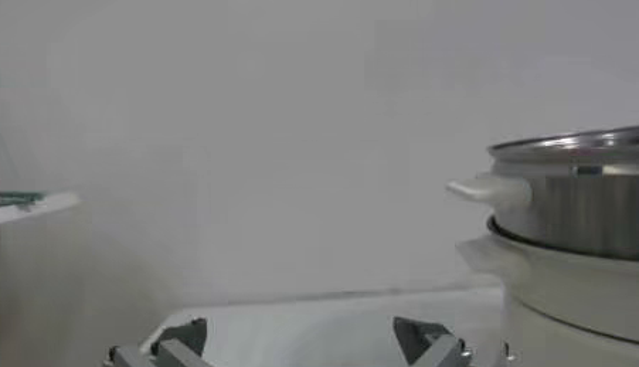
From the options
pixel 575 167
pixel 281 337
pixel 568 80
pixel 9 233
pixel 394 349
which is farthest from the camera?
pixel 9 233

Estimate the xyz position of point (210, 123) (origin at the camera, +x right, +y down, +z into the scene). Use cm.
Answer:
(-16.9, -9.1, 71.1)

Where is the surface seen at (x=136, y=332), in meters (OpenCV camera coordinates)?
(-0.309, 0.250, 0.744)

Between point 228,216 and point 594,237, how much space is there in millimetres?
513

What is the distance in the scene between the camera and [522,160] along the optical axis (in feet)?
1.204

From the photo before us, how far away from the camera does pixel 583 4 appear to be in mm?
676

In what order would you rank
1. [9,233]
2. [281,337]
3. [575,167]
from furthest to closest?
[9,233] > [281,337] > [575,167]

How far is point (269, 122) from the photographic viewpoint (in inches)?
27.83

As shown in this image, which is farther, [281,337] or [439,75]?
[439,75]

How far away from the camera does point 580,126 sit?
0.691 m

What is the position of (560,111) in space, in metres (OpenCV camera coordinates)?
(0.335, -0.100, 0.690)

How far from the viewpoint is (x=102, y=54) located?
70.9 centimetres

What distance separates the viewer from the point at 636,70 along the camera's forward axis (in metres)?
0.681

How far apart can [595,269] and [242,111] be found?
515 millimetres

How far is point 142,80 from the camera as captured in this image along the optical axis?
2.327 feet

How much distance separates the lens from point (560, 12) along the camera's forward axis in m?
0.678

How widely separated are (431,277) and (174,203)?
1.359 feet

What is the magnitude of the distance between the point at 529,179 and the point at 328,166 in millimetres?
376

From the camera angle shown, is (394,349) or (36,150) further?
(36,150)

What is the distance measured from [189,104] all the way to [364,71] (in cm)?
26.8

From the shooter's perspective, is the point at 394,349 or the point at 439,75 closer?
the point at 394,349

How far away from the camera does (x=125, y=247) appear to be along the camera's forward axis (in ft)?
2.404

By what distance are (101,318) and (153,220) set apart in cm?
19.9
